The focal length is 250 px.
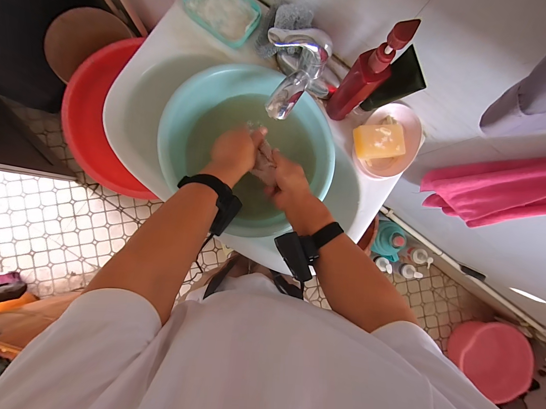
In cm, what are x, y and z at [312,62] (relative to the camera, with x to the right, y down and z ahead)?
(6.9, -24.7, 43.0)

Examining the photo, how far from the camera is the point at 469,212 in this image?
51.3cm

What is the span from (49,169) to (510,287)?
1.998 m

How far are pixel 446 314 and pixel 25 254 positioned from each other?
86.76 inches

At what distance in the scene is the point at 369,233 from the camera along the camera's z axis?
2.938 ft

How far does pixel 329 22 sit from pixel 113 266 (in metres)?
0.487

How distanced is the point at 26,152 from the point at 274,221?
121.7 cm

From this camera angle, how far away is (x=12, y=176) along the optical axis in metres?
1.178

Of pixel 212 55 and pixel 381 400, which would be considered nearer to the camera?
pixel 381 400

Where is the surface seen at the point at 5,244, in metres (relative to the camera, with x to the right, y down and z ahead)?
(-1.260, 0.187, 1.164)

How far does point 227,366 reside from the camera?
0.193 metres

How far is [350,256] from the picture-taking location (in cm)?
33.1

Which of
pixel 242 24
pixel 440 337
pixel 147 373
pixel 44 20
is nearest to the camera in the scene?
pixel 147 373

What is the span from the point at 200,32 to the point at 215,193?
13.66 inches

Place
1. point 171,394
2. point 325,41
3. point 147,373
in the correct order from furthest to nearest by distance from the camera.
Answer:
point 325,41, point 147,373, point 171,394

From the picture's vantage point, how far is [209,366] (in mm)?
189

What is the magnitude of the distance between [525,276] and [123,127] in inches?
51.99

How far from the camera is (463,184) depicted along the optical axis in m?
0.488

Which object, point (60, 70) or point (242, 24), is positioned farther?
point (60, 70)

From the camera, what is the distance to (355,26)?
0.408 m

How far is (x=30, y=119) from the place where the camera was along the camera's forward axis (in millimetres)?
1178

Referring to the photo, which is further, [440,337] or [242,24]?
[440,337]

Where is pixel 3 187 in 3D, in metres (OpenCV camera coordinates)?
(-1.278, -0.083, 1.170)
